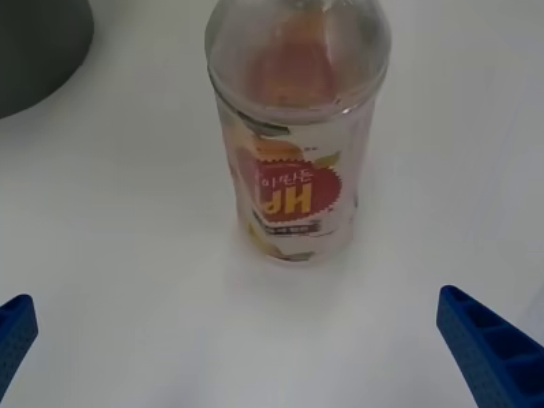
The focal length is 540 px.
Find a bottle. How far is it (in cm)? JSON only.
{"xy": [297, 57], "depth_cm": 17.3}
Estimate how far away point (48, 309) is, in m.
0.31
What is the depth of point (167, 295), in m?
0.30
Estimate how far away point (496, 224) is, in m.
0.30
